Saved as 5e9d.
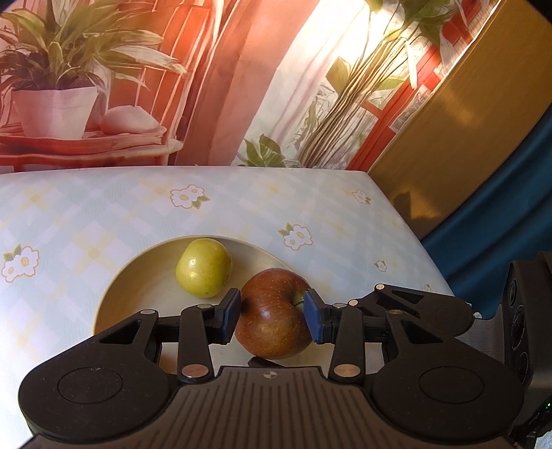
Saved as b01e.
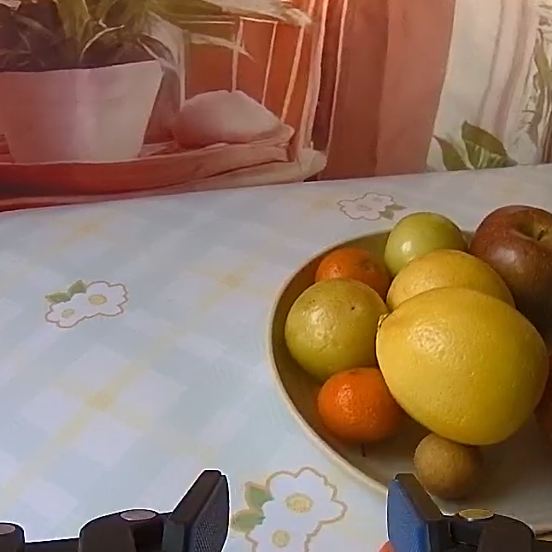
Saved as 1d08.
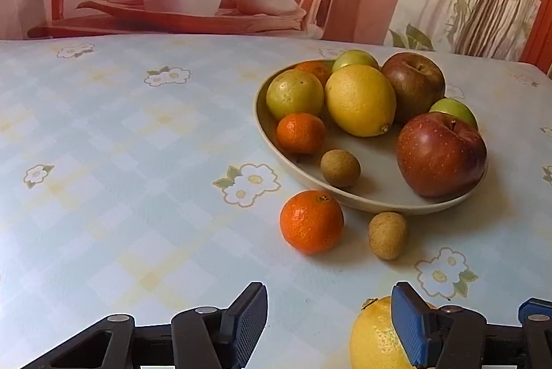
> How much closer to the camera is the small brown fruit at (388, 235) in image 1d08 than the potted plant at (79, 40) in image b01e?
184mm
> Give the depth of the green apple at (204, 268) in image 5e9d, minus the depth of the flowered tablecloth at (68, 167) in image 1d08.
-61mm
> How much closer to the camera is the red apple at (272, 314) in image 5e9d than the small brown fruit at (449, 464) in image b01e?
92mm
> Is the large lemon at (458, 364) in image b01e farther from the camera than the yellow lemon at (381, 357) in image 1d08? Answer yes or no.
Yes
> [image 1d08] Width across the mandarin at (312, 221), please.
38mm
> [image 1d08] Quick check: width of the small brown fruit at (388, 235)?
25mm
